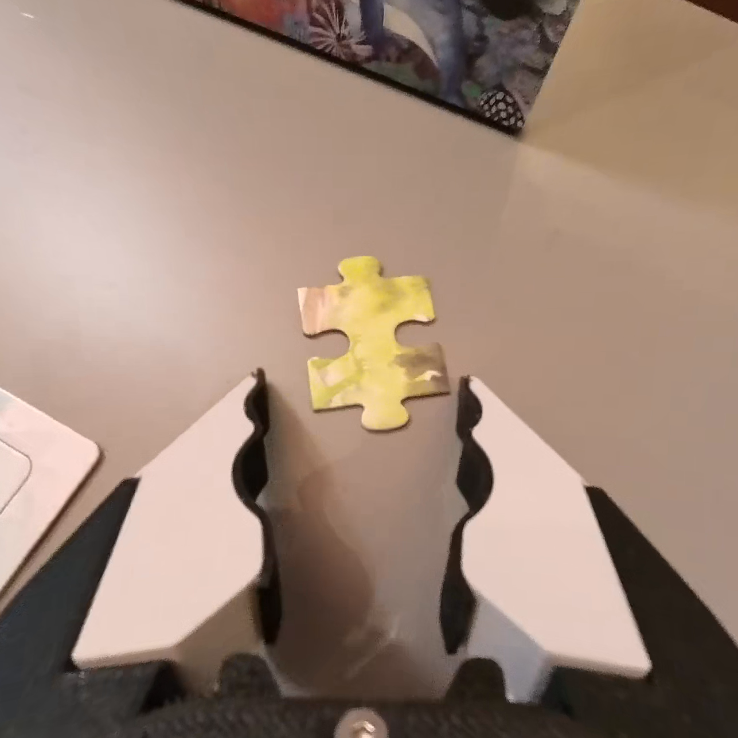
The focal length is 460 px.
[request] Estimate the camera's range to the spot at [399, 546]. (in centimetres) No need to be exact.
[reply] approx. 14 centimetres
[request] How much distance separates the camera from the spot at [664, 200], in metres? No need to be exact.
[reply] approx. 0.19 metres
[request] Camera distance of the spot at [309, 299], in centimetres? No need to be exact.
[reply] approx. 17 centimetres
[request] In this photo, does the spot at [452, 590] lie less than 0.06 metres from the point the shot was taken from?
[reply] no
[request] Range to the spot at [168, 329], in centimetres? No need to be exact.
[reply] approx. 16 centimetres
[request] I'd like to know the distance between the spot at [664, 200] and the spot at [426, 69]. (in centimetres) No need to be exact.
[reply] approx. 11 centimetres
